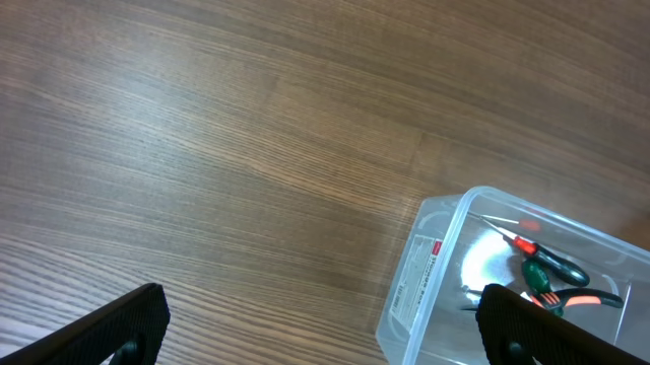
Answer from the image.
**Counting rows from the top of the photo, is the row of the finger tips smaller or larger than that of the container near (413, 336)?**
Smaller.

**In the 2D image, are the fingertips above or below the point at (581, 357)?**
Above.

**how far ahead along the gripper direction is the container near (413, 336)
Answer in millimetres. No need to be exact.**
101 millimeters.

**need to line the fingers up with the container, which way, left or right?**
Right.

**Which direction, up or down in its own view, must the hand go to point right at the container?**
Down.

